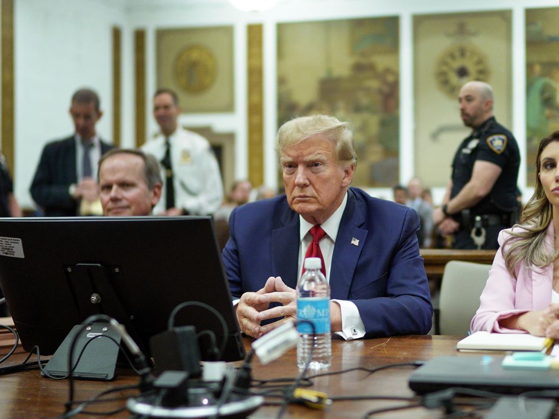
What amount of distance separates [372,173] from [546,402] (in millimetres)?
11554

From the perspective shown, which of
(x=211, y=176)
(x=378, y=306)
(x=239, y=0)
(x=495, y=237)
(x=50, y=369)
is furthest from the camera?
(x=239, y=0)

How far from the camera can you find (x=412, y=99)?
40.7ft

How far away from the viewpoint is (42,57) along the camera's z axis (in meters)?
11.1

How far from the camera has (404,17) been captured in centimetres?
1250

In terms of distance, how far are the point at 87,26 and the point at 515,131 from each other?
701cm

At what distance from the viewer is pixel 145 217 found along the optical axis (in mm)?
1542

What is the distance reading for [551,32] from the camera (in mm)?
11894

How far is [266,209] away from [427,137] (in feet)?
33.0

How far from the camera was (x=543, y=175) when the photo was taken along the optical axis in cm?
230

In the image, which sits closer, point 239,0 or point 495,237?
point 495,237

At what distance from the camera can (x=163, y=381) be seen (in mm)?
1146

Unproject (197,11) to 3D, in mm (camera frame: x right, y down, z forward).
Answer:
(-1445, -3471, 13329)

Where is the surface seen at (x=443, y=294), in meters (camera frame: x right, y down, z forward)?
(0.60, 0.31, 2.74)

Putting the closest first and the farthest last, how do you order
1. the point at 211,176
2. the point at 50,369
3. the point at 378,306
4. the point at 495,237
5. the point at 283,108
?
the point at 50,369, the point at 378,306, the point at 495,237, the point at 211,176, the point at 283,108

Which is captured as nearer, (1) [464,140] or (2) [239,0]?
(1) [464,140]

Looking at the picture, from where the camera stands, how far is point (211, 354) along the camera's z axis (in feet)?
4.48

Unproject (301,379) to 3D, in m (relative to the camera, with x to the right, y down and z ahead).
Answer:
(0.04, 0.33, 1.47)

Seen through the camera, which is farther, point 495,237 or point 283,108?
point 283,108

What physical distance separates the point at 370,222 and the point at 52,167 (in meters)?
4.15

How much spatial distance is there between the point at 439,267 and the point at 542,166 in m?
1.80

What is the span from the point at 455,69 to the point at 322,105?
2.27m

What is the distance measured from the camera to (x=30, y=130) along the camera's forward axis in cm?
1095
